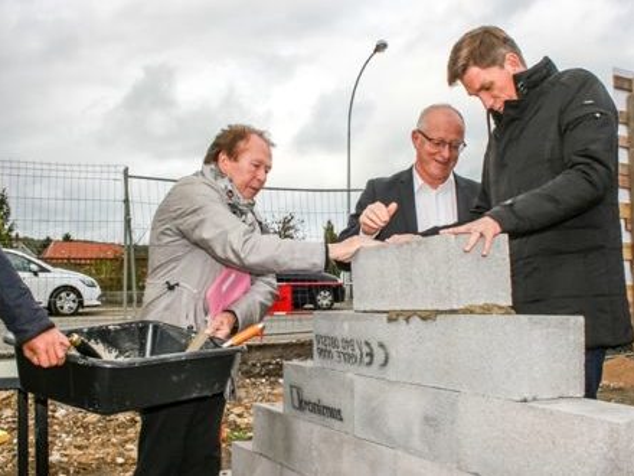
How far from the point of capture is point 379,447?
2531 millimetres

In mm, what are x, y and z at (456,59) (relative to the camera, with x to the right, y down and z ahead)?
(487, -624, 2594)

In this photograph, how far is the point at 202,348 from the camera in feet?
8.37

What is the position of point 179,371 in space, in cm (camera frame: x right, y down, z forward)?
(-42, 40, 223)

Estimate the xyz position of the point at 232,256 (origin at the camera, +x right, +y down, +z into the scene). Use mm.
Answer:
(-319, 68, 2780)

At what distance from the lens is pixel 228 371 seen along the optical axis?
237cm

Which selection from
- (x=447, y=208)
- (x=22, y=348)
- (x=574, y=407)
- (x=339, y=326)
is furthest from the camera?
(x=447, y=208)

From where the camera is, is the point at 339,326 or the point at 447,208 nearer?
the point at 339,326

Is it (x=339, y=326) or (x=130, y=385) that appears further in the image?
(x=339, y=326)

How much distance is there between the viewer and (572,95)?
2402mm

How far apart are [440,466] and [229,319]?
42.7 inches

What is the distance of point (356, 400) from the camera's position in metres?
2.68

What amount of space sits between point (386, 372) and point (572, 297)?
66 centimetres

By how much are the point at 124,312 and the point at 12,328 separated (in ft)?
19.9

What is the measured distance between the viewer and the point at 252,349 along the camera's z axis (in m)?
7.69

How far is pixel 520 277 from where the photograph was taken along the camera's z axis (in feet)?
8.17

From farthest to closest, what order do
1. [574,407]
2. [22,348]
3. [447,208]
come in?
[447,208] > [22,348] > [574,407]

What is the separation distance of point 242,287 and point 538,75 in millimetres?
1457

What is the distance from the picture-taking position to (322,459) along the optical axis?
9.43ft

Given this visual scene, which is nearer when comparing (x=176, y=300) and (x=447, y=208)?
(x=176, y=300)

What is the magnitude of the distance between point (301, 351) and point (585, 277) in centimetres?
583

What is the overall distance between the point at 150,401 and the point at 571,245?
1.40 metres

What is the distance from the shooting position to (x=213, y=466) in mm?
2972
